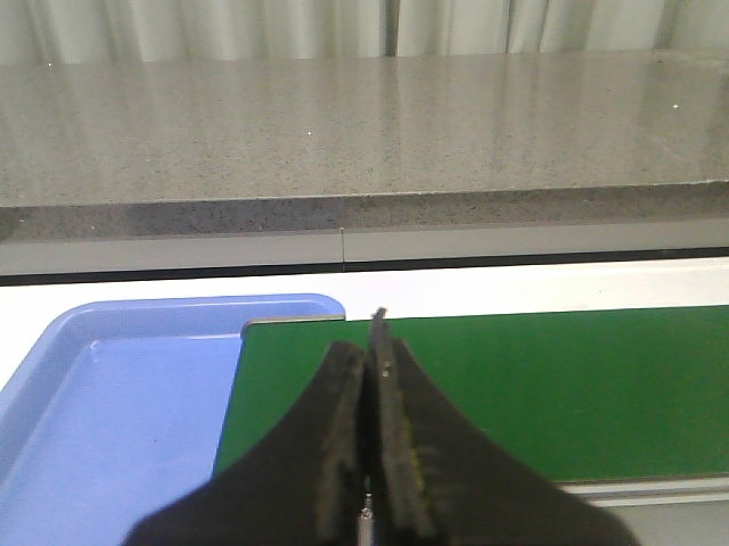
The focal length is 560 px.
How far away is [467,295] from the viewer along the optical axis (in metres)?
0.579

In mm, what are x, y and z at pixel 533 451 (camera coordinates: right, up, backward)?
(97, -118, -325)

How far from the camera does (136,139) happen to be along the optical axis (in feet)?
2.377

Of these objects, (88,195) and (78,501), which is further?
(88,195)

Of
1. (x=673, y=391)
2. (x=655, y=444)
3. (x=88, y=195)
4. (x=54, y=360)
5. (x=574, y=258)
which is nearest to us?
(x=655, y=444)

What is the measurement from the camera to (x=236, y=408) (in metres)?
0.363

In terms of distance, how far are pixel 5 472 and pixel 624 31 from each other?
4.053ft

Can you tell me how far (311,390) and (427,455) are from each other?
28mm

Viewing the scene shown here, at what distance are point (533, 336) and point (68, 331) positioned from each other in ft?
1.302

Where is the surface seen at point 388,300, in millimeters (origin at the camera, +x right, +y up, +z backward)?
(24, -55, -571)

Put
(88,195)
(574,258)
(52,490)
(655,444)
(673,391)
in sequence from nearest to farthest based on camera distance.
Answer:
(655,444) → (673,391) → (52,490) → (88,195) → (574,258)

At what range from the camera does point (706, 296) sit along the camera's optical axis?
0.566 metres

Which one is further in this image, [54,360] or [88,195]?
[88,195]

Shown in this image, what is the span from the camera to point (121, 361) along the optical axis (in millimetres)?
497

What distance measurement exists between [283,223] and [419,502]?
1.734 ft

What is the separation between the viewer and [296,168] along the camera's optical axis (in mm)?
632

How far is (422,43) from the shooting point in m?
1.139

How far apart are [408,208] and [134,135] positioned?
0.396 meters

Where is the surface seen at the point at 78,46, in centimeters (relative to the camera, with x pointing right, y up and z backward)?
(-56.0, 39.4, -109.8)

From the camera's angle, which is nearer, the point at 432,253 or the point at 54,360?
the point at 54,360

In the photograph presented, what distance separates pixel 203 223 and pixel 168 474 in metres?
0.262

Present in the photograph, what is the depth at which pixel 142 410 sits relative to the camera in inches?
17.61

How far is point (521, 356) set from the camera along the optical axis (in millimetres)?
393
